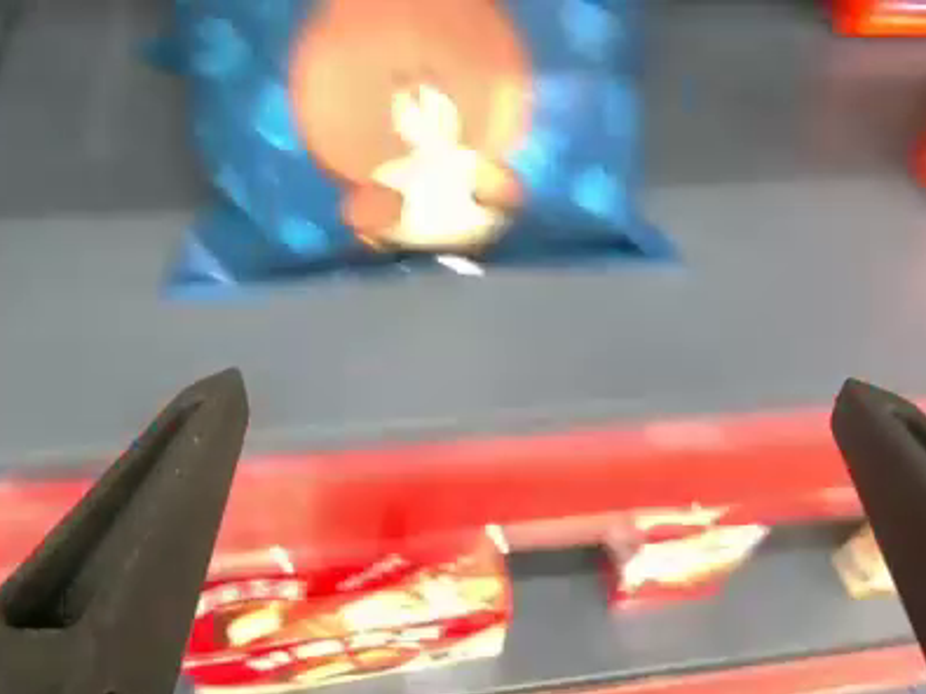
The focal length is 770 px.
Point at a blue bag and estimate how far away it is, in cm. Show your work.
Location: (418, 125)
Edges: (197, 147), (639, 116)
Span in pixels = sqrt((639 - 197)^2 + (147 - 116)^2) = 443 px
Real span: about 18.2 cm
Distance = focal length * real span / span in pixels = 770 * 18.2 / 443 = 31.6 cm
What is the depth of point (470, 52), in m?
0.29
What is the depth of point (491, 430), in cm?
27.6
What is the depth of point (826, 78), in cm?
41.4
